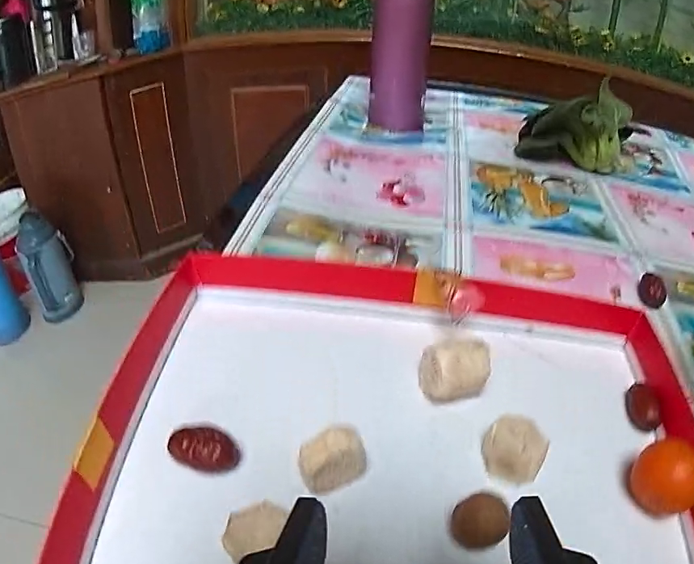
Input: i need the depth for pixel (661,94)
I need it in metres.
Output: About 1.142 m from the camera.
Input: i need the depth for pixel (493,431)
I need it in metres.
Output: About 0.187 m from the camera.
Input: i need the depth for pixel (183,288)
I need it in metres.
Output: About 0.257 m from the camera.
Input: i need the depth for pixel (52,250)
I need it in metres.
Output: About 1.338 m from the camera.
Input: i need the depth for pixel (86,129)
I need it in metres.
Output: About 1.247 m from the camera.
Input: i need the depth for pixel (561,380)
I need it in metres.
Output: About 0.234 m from the camera.
